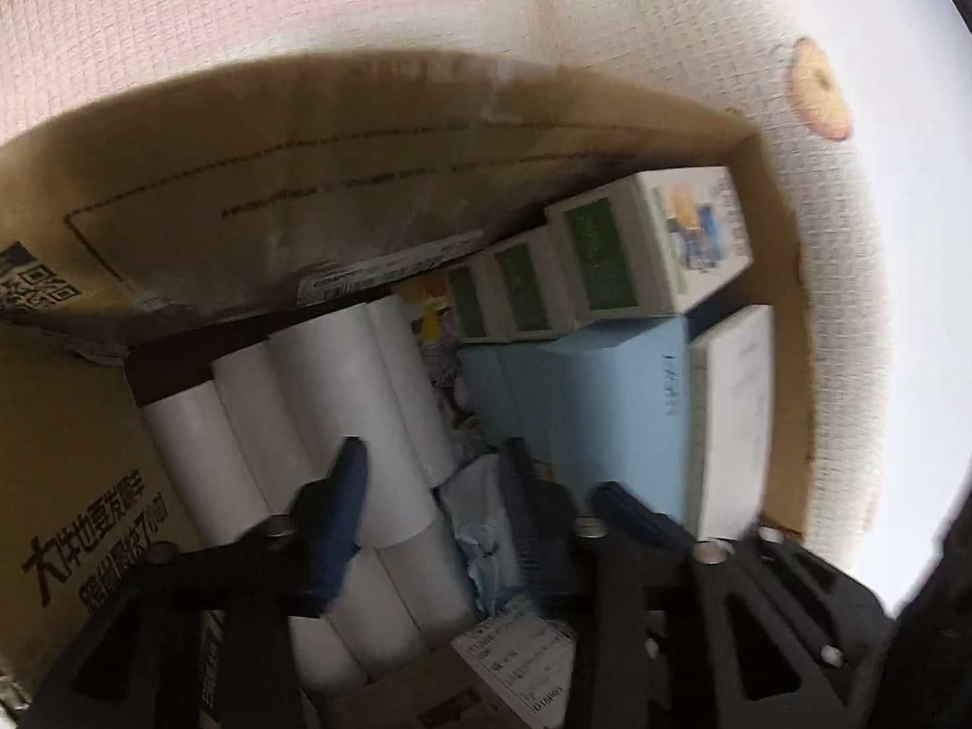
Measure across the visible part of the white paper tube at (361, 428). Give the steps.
True span ~ 4.8 cm
Edge pixels: (306, 448), (402, 414)
Span in the image = sqrt((402 - 306)**2 + (448 - 414)**2) = 102 px
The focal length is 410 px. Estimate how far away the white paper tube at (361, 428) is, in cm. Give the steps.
Depth = focal length * true span / span in the image = 410 * 4.8 / 102 = 19.3 cm
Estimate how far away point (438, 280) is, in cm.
23.0
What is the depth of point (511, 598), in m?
0.20
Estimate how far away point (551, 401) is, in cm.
14.5
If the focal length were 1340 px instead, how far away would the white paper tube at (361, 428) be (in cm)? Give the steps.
Depth = focal length * true span / span in the image = 1340 * 4.8 / 102 = 63.1 cm
